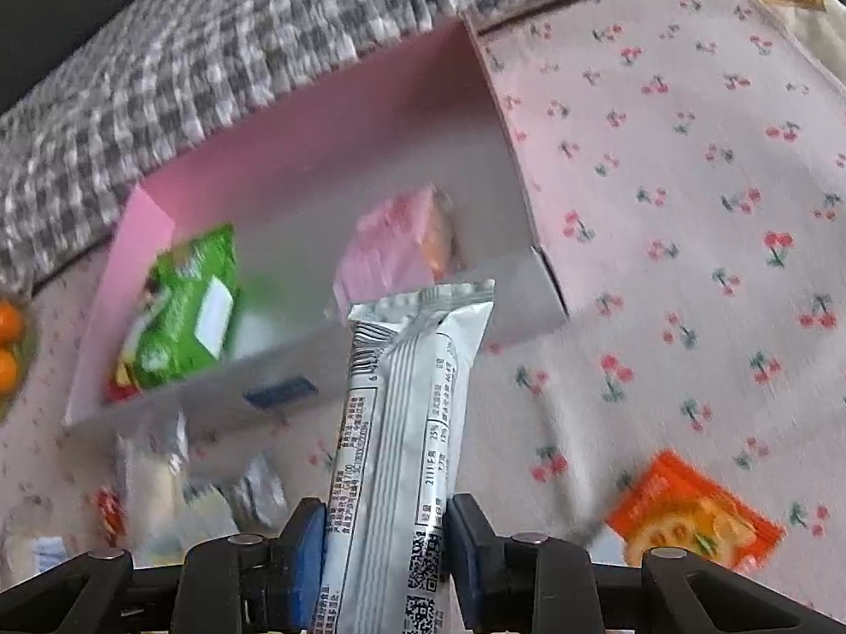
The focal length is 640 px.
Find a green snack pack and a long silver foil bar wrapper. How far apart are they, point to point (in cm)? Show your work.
Green snack pack: at (175, 335), depth ~ 29.6 cm
Long silver foil bar wrapper: at (379, 625), depth ~ 11.2 cm
Difference in the image plane ~ 11.8 cm
Depth difference = 29.6 - 11.2 = 18.4 cm
Total distance = sqrt(difference in the image plane**2 + depth difference**2) = sqrt(11.8**2 + 18.4**2) = 21.9 cm
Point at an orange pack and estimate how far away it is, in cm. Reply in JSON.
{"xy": [674, 505], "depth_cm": 17.9}
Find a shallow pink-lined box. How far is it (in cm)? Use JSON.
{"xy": [413, 115], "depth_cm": 36.5}
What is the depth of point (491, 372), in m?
0.249
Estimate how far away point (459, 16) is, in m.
0.322
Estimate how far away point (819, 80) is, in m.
0.240
